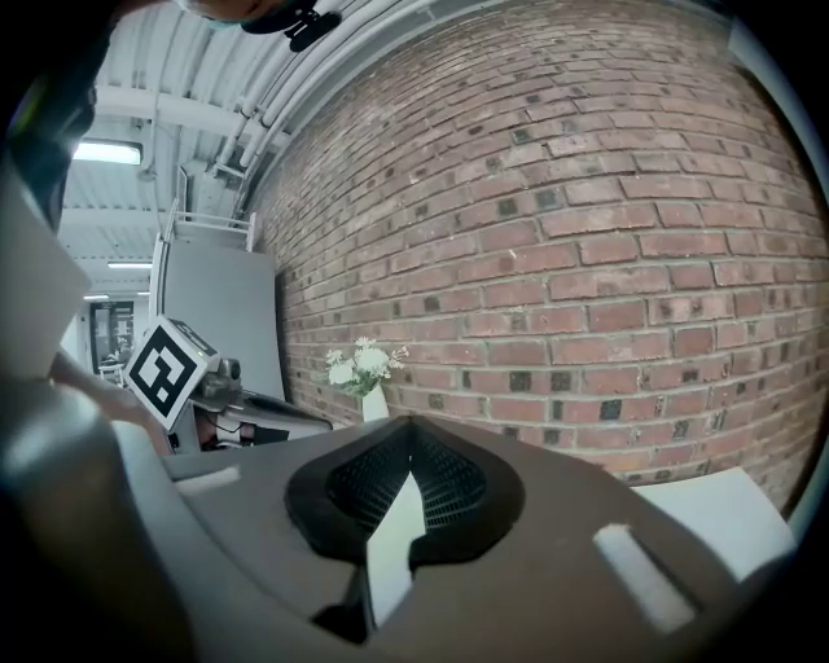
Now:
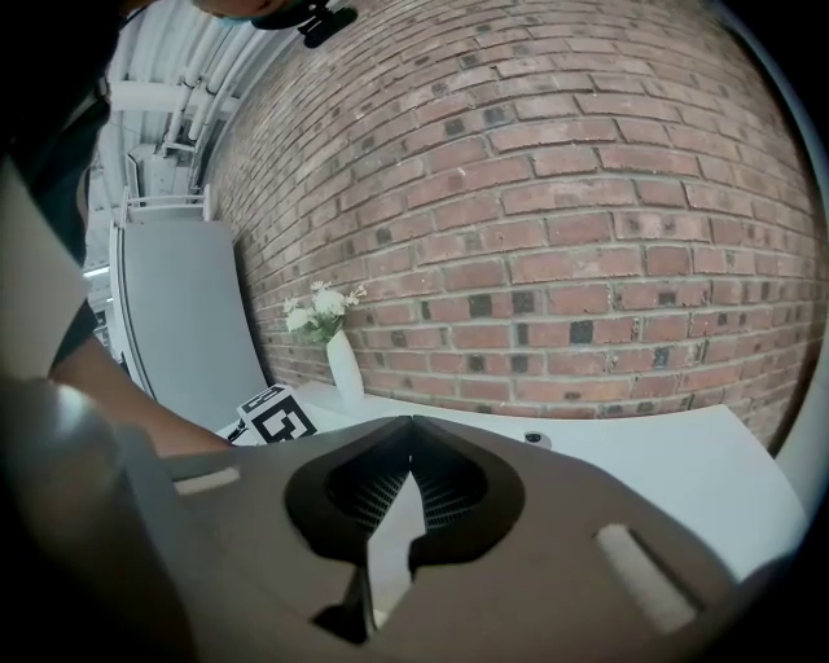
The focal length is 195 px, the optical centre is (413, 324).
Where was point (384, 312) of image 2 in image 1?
[423, 375]
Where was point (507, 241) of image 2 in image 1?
[550, 325]
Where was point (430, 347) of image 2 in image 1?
[467, 414]
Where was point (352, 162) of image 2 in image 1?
[405, 227]
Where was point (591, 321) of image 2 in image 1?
[620, 400]
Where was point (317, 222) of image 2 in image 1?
[365, 277]
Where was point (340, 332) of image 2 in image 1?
[377, 386]
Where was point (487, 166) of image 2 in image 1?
[537, 251]
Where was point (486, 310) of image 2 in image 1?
[525, 386]
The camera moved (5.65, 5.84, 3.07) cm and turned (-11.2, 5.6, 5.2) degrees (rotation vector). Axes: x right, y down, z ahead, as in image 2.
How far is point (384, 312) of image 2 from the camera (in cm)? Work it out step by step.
Match in image 1: (423, 375)
Lens distortion: small
With the camera's turn undone = (423, 375) rotated by (11.2, -5.6, -5.2) degrees = (407, 336)
Disparity in y = 336 − 312 = 24 px
Pixels from centre = 336 − 324 = 12 px
Depth = (focal length × move down − pixels from centre × move ahead) / disparity = (195 × 5.84 − 12 × 3.07) / 24 = (1138.8 − 36.84) / 24 = 1101.96 / 24 = 45.9 cm
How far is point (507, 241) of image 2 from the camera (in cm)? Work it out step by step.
Match in image 1: (550, 325)
Lens distortion: too large to triangulate
Estimated depth ≈ 30.3 cm
